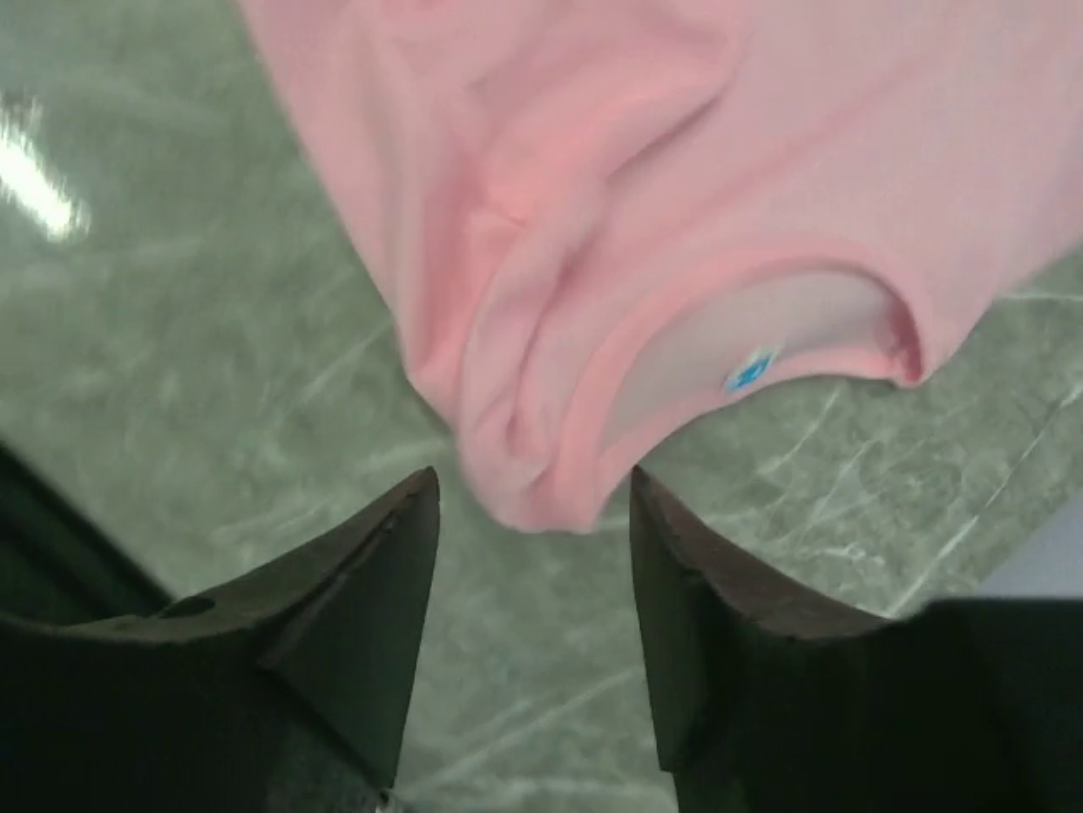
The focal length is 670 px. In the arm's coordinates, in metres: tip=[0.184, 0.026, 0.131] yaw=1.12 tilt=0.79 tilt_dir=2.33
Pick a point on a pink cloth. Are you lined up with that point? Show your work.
Pink cloth: at (626, 212)
Where the gripper would land if lowered straight down: (458, 421)
Offset right in the picture ≈ 0.068 m
Offset up in the picture ≈ 0.074 m
Picture right, in the arm's axes = (cos(yaw), sin(yaw)) = (cos(1.12), sin(1.12)) = (0.436, 0.900)
Picture up, in the arm's axes = (-sin(yaw), cos(yaw)) = (-0.900, 0.436)
Move = offset right · picture right + offset up · picture up = 0.068 · (0.436, 0.900) + 0.074 · (-0.900, 0.436) = (-0.037, 0.093) m
New position = tip + move = (0.184, 0.026) + (-0.037, 0.093) = (0.147, 0.119) m
Distance to move = √((-0.037)² + 0.093²) = 0.100 m
Lined up (within 0.02 m)? 0.100 ≥ 0.02, so no
